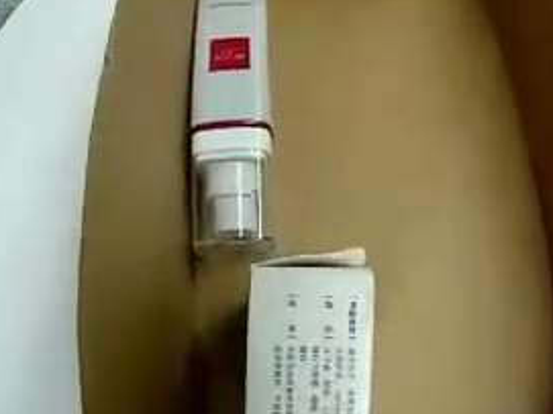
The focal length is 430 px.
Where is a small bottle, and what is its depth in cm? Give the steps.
Position in the image: (231, 58)
Edges: (192, 111), (268, 111)
Apparent span = 268 − 192 = 76 px
True span ≈ 2.6 cm
Distance = focal length × true span ÷ apparent span = 430 × 2.6 ÷ 76 = 14.7 cm
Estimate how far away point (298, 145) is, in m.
0.168
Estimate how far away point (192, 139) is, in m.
0.140
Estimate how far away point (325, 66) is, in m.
0.178
